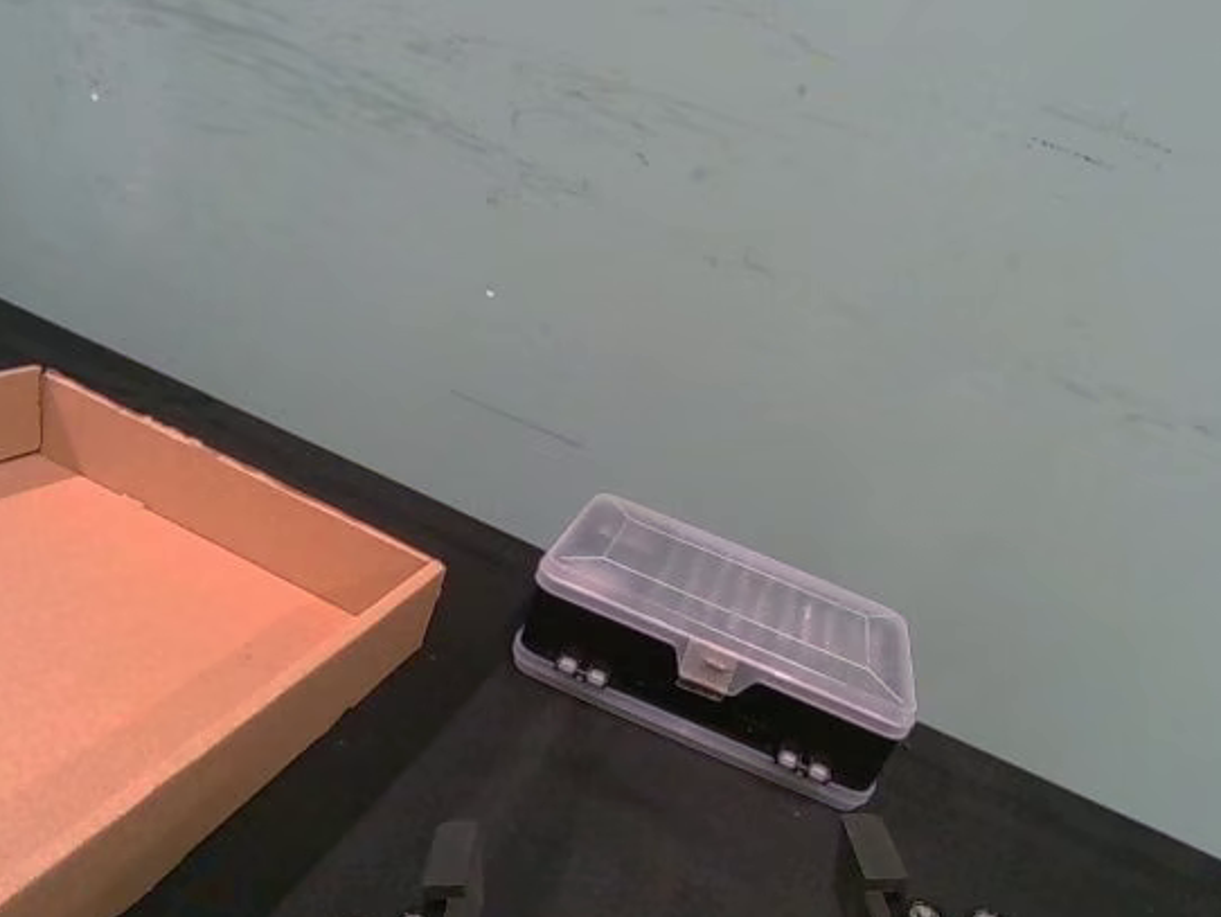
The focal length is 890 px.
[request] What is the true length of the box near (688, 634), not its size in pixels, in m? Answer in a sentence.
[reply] It's 0.16 m long.
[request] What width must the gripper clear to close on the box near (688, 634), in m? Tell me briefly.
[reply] Looks like 0.09 m.
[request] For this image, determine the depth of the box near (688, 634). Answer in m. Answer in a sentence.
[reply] Its depth is about 0.34 m.
